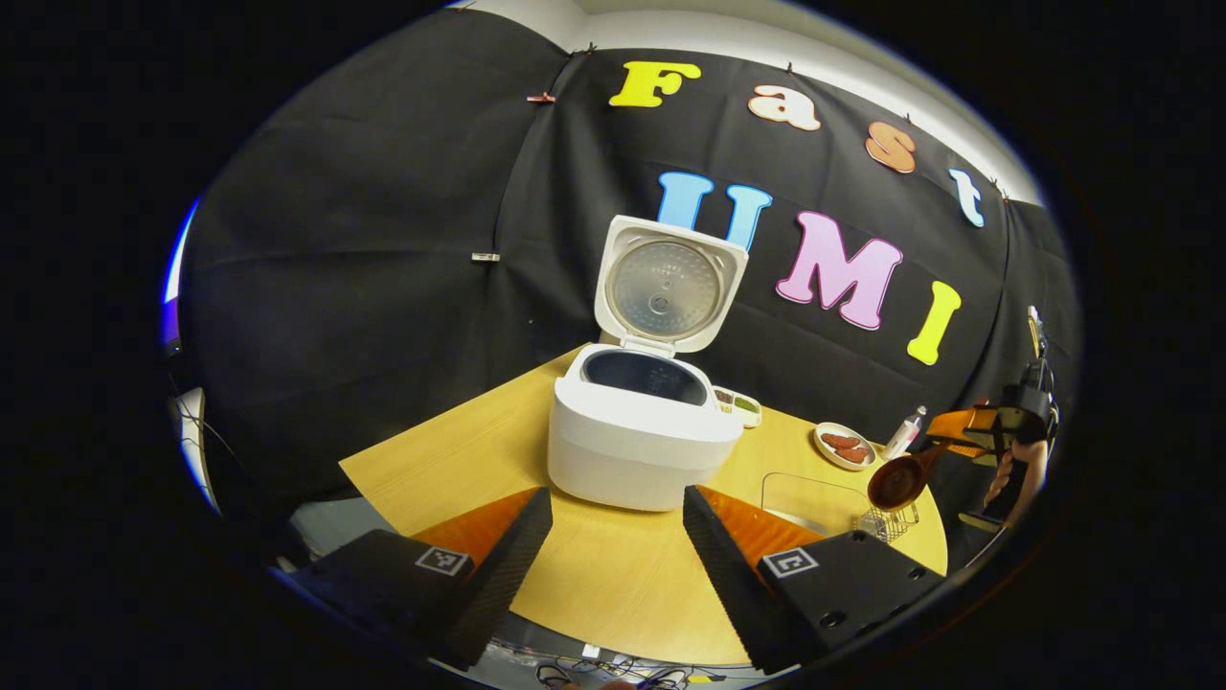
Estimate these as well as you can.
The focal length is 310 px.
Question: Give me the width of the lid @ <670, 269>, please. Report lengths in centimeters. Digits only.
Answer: 24

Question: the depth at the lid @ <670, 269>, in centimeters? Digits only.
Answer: 49

